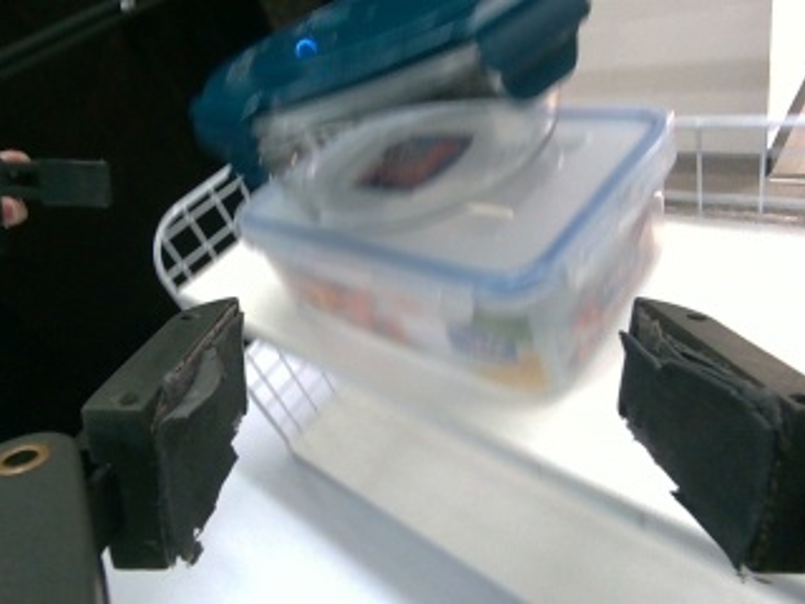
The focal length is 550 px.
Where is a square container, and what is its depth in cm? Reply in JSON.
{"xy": [456, 232], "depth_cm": 22.0}
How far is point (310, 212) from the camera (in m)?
0.275
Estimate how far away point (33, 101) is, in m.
1.051
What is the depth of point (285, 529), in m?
0.461
